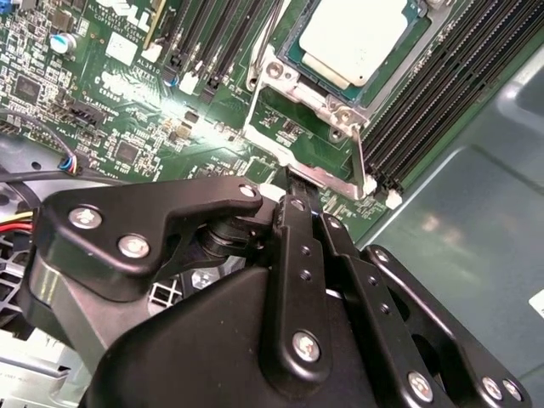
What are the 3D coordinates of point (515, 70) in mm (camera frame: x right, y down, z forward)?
(134, -72, 182)

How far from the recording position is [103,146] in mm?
197

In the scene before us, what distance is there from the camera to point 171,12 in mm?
147

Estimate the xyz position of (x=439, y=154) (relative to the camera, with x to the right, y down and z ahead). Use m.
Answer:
(0.103, -0.029, 0.205)

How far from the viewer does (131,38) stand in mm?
168

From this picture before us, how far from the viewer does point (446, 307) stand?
0.159m

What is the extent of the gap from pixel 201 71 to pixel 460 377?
163mm

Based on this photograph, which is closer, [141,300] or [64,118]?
[141,300]

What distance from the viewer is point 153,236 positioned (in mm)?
75

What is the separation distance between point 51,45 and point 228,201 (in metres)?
0.131

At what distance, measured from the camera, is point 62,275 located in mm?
67

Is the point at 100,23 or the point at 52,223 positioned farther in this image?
the point at 100,23

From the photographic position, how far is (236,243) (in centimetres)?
11.6

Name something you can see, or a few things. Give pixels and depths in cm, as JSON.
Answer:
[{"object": "cpu cover", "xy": [343, 104], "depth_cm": 18.6}]

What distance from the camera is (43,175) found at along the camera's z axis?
0.618 ft

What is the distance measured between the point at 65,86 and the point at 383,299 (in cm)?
18.8

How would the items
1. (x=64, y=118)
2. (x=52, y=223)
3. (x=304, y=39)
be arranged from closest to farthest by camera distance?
1. (x=52, y=223)
2. (x=304, y=39)
3. (x=64, y=118)
